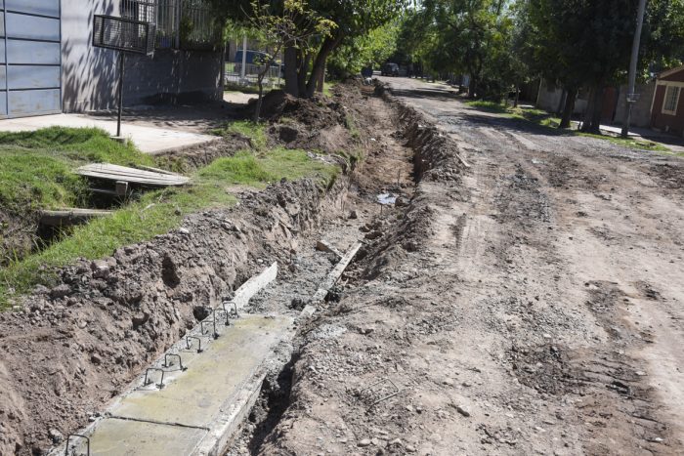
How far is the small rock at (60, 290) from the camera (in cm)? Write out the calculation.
Endpoints: (50, 293), (71, 290)
True size ≈ 21.5 cm
Size in the image = √((71 − 50)² + (293 − 290)²) = 21 px
Focal length ≈ 710 px
Distance from the camera = focal length × true size ÷ size in the image = 710 × 21.5 ÷ 21 = 726.9 cm
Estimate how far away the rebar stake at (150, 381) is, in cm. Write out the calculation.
Endpoints: (144, 377), (164, 377)
True size ≈ 19.9 cm
Size in the image = 164 − 144 = 20 px
Distance from the camera = focal length × true size ÷ size in the image = 710 × 19.9 ÷ 20 = 706.4 cm
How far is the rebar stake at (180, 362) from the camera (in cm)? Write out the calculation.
Endpoints: (164, 361), (187, 367)
True size ≈ 25.0 cm
Size in the image = √((187 − 164)² + (367 − 361)²) = 24 px
Distance from the camera = focal length × true size ÷ size in the image = 710 × 25.0 ÷ 24 = 739.6 cm
